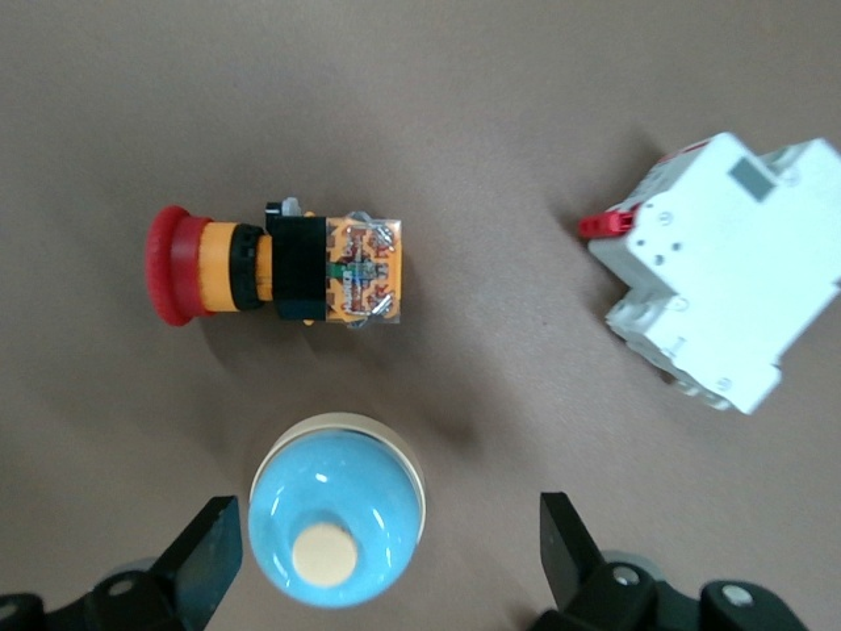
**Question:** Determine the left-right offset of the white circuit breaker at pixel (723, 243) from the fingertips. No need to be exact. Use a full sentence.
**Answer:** Lining my fingers up with the white circuit breaker at pixel (723, 243) takes a sideways move of 4 in right.

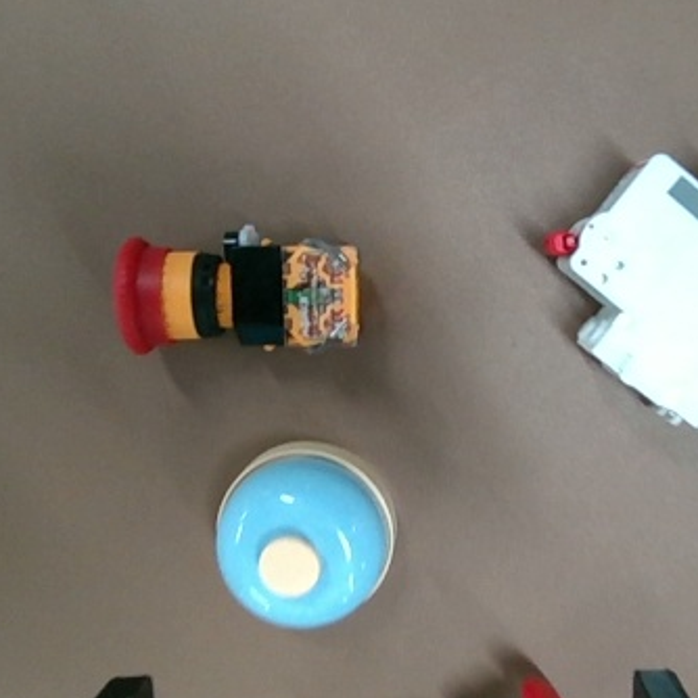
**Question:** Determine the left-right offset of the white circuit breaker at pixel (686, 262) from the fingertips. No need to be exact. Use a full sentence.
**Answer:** Lining my fingers up with the white circuit breaker at pixel (686, 262) takes a sideways move of 3 in right.

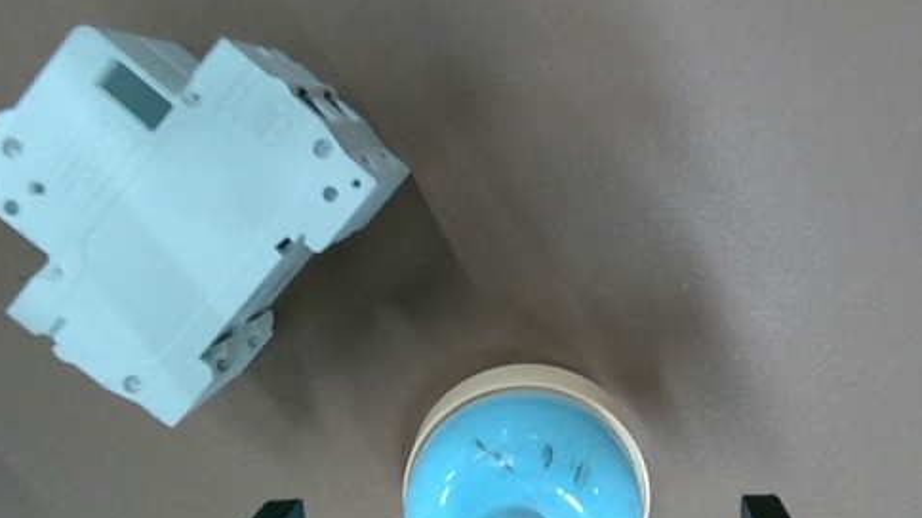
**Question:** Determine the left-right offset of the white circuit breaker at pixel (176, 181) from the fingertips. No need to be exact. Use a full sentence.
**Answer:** Lining my fingers up with the white circuit breaker at pixel (176, 181) takes a sideways move of 3 in left.

